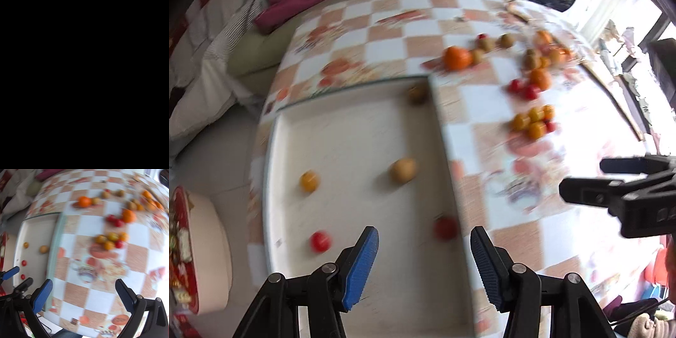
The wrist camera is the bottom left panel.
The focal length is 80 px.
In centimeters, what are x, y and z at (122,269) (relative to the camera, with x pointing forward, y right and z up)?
(16.9, 8.9, -3.6)

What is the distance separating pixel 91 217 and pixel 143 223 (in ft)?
0.493

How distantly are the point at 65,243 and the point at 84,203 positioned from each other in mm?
124

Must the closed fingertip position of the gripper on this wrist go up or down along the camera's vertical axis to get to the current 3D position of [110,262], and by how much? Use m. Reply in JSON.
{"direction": "up", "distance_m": 0.022}

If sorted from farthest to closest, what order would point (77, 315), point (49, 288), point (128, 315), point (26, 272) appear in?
point (26, 272)
point (77, 315)
point (128, 315)
point (49, 288)

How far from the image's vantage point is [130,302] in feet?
0.197

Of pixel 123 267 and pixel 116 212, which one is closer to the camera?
pixel 123 267

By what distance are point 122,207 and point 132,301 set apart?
0.234m

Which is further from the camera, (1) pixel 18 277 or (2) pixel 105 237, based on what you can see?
(1) pixel 18 277

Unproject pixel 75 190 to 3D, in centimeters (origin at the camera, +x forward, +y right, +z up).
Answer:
(24.0, -3.5, 24.6)

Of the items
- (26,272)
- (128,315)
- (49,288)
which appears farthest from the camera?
(26,272)

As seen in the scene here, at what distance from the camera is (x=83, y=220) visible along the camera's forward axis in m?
0.211

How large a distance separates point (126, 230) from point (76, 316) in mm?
272

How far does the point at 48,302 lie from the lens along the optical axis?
184mm

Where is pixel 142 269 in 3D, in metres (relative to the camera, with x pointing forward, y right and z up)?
(0.155, 0.142, -0.038)

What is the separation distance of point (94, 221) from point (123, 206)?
105 mm

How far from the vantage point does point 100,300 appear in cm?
17.0

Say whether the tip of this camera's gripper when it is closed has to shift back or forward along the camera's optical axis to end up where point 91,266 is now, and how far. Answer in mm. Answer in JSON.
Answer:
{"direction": "forward", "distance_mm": 61}

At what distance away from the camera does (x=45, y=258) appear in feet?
0.720

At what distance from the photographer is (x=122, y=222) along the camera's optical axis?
16.7 cm

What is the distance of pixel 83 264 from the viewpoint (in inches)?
7.64

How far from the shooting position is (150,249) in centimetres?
15.5

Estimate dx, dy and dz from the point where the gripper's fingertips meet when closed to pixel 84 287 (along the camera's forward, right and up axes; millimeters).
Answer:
(58, 1, -40)

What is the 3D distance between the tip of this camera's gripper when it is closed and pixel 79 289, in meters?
0.079

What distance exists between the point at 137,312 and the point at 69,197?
34.0 cm

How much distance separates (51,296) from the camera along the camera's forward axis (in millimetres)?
201

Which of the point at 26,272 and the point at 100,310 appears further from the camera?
the point at 26,272
